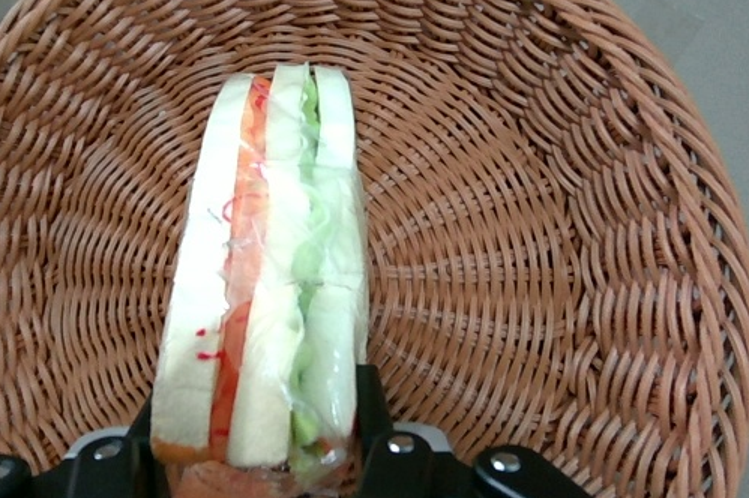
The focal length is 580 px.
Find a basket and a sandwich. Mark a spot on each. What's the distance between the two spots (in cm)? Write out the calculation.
Basket: pixel (565, 281), depth ≈ 22.0 cm
Sandwich: pixel (264, 329), depth ≈ 14.5 cm
Difference across the image ≈ 10.8 cm
Depth difference = 22.0 − 14.5 = 7.5 cm
Distance = √(difference across the image² + depth difference²) = √(10.8² + 7.5²) = 13.1 cm
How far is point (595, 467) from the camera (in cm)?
19.1
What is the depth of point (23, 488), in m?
0.098
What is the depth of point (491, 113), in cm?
23.3
